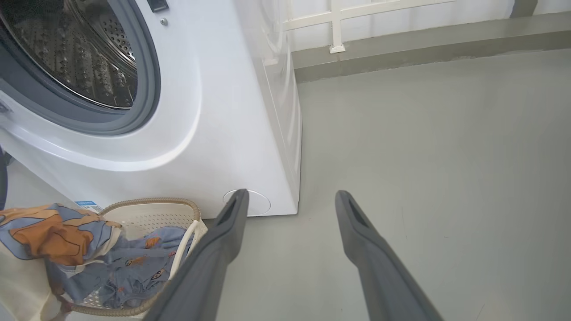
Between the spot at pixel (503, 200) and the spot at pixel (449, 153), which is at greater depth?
The spot at pixel (449, 153).
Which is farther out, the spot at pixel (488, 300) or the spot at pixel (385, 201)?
The spot at pixel (385, 201).
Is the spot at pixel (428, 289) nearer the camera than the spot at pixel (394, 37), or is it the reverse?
The spot at pixel (428, 289).
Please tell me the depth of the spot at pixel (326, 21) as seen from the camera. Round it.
About 92 centimetres.
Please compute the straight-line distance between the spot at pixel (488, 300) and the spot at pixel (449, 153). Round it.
About 34 centimetres.
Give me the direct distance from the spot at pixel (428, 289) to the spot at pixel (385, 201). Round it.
About 18 centimetres.
